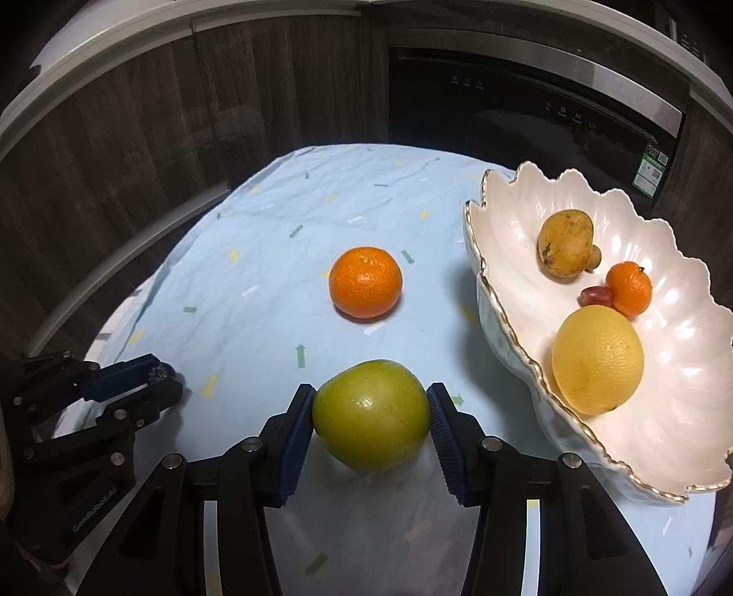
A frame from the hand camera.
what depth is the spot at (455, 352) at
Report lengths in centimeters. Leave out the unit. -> 16.4
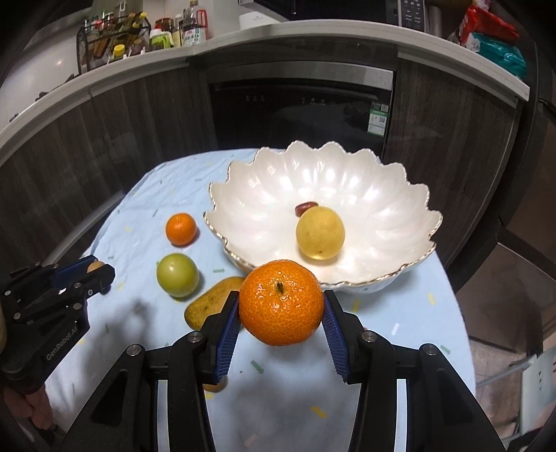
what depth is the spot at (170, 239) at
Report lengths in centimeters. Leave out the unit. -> 26.2
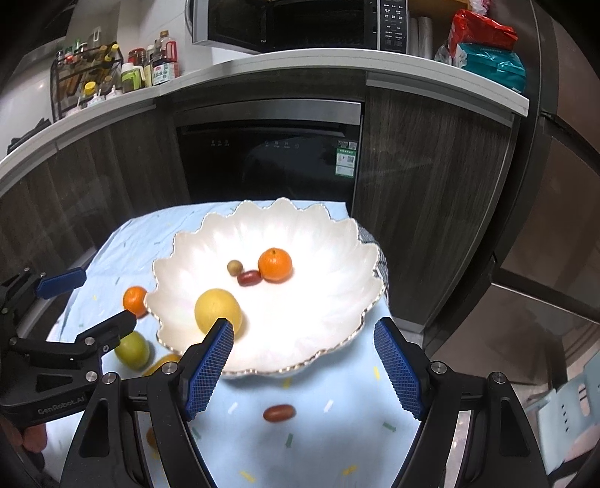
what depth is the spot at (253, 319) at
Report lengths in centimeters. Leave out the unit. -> 27.1
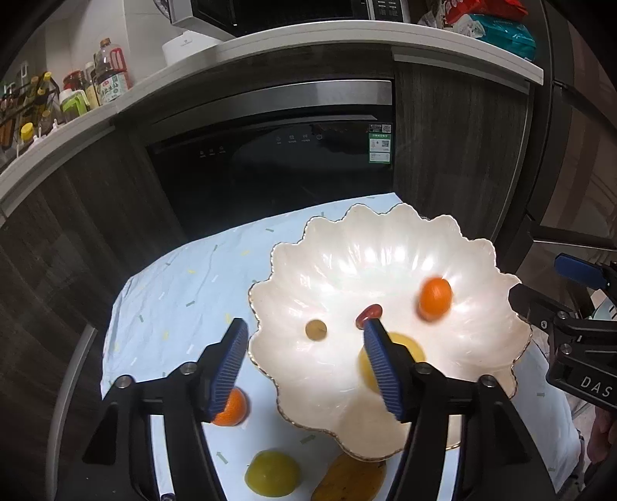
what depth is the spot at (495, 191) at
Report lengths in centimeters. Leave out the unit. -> 41.0
